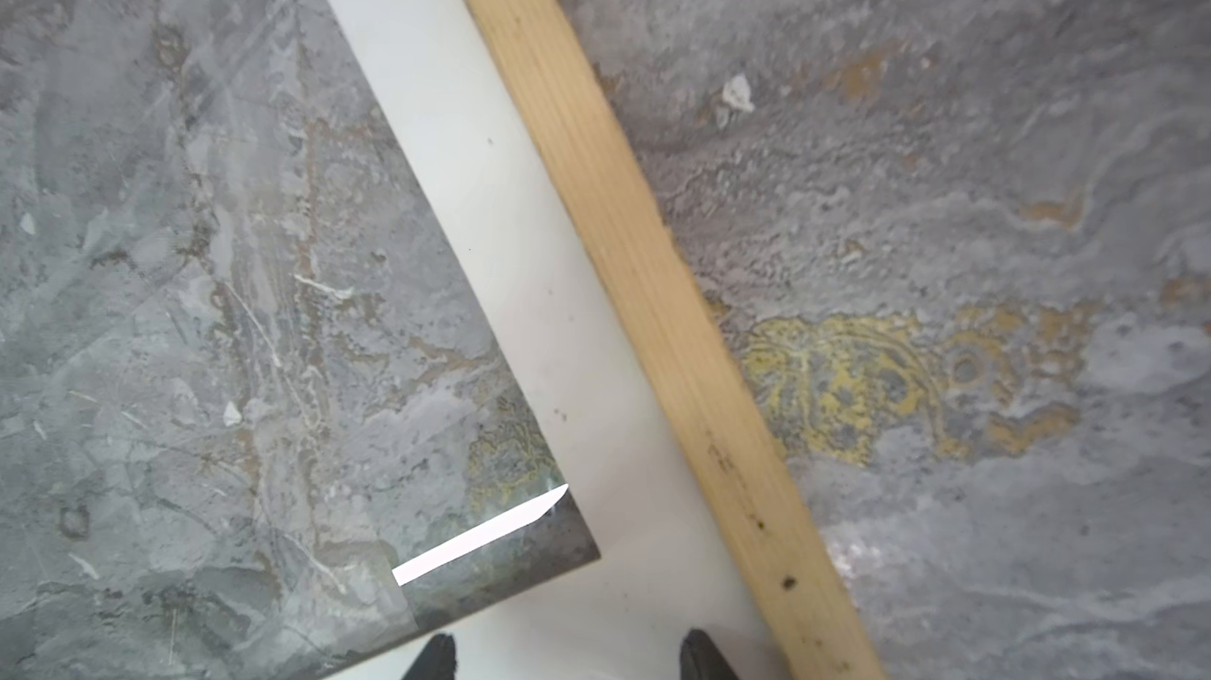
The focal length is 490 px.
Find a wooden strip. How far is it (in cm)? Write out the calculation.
Position in the image: (691, 368)
Edge pixels: (661, 405), (737, 369)
Span in the image = √((737 − 661)² + (405 − 369)²) = 84 px
Real span ≈ 1.4 cm
Distance from the camera = focal length × real span ÷ span in the image = 490 × 1.4 ÷ 84 = 8.2 cm
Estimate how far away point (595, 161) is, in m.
0.081
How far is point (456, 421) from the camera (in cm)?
11.5
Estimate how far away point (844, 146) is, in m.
0.090
